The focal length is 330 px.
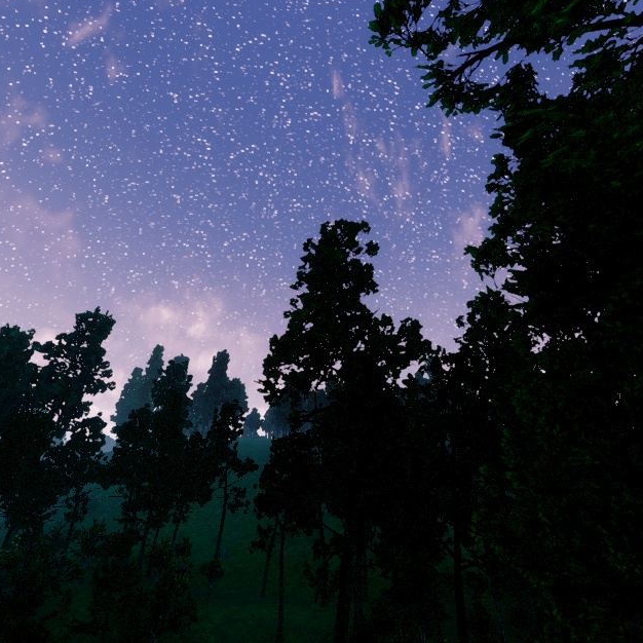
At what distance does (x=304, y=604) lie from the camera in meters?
50.8

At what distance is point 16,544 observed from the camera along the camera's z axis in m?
34.0

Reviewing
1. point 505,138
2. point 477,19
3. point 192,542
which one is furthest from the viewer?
point 192,542

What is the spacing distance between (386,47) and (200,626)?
60.6m

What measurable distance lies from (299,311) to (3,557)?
127 ft

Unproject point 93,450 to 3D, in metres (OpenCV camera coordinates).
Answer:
(-47.93, 27.17, 69.59)

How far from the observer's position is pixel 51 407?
79.5m

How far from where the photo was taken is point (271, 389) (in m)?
35.9

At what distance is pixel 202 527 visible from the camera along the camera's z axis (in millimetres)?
79750

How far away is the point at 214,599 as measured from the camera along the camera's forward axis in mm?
50323

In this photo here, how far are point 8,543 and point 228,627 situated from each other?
58.1 metres

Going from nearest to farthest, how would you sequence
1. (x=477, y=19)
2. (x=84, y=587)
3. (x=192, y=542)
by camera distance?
1. (x=477, y=19)
2. (x=84, y=587)
3. (x=192, y=542)

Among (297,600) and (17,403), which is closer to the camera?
(297,600)

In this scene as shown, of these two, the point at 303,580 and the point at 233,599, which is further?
the point at 303,580

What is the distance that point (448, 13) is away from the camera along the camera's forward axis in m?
11.6

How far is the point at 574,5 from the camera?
6248mm

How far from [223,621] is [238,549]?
84.4 feet

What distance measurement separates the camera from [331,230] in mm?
47878

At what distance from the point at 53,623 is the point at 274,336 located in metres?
53.7

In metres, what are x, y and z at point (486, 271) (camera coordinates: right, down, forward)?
(6.05, -1.83, 12.00)

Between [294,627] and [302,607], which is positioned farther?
[302,607]

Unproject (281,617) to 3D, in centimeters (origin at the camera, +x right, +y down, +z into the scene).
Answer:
(-475, 3598, 3977)

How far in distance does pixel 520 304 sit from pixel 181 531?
301ft
